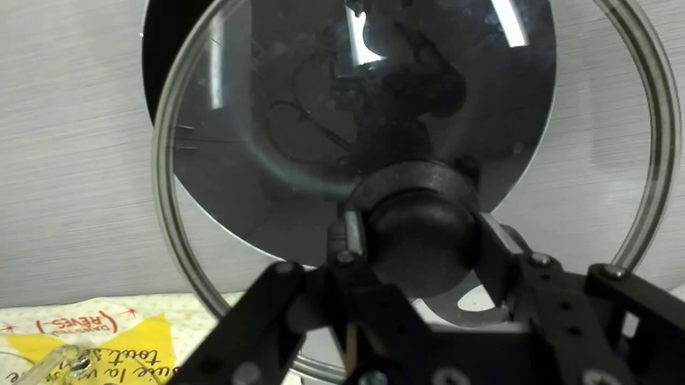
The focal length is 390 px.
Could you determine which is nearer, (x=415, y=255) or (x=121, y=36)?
(x=415, y=255)

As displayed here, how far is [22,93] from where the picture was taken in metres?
0.36

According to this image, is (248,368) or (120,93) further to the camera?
(120,93)

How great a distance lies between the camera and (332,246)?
0.461ft

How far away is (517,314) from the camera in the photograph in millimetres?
119

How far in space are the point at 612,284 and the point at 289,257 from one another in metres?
0.15

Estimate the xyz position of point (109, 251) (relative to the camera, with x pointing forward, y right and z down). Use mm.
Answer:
(426, -254, 62)

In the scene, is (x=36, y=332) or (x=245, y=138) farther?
(x=36, y=332)

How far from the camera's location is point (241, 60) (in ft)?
0.59

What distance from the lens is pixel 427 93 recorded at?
7.14 inches

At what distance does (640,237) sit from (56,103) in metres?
0.46

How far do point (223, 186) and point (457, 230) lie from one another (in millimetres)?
121

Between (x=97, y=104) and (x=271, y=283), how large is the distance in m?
0.34

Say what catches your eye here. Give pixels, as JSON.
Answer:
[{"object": "clear lid", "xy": [320, 123]}]

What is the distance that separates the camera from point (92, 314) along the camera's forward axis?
45.5 cm

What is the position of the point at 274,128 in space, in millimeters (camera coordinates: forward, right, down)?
(190, -34, -32)

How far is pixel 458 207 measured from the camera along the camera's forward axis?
0.481 ft

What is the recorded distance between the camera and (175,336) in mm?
462
